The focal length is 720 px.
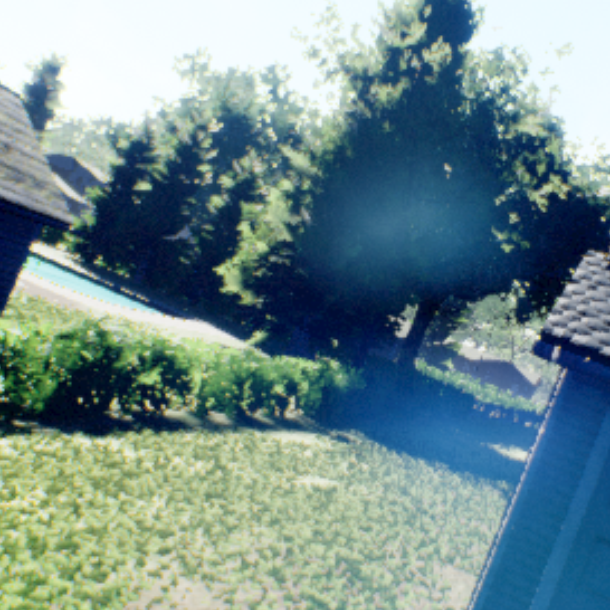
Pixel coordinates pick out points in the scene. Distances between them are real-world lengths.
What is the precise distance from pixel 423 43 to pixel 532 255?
27408 millimetres

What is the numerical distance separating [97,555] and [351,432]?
1785cm

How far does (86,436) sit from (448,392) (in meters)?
32.4

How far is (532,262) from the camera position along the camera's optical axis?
6135 cm

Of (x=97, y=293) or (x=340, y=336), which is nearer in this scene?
(x=340, y=336)

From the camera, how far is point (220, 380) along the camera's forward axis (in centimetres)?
1863

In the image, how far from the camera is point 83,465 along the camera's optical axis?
11.3 m

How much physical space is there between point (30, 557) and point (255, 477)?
6.16 metres

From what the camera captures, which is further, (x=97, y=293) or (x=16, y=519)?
(x=97, y=293)

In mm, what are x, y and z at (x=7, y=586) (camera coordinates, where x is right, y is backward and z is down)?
(-2501, -6832, 2468)

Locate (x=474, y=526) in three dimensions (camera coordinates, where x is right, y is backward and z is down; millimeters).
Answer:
(3186, -12866, 4130)

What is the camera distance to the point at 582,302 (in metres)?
6.49

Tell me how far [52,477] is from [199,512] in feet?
6.30

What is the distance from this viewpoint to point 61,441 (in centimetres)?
1244

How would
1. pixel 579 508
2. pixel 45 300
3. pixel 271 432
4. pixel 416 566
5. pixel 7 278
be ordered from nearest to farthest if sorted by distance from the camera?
pixel 579 508 < pixel 416 566 < pixel 7 278 < pixel 271 432 < pixel 45 300

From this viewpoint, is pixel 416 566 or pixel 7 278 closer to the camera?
pixel 416 566

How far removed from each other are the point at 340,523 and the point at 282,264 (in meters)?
28.9

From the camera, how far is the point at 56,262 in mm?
49903

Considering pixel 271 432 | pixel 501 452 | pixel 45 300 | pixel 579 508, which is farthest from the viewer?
pixel 501 452

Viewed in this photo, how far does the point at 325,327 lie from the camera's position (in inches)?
1608

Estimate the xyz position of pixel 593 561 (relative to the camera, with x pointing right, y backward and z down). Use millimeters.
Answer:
(2932, -6804, 2628)

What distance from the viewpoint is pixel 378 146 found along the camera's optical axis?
37288 mm

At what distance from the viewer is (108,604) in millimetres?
6910
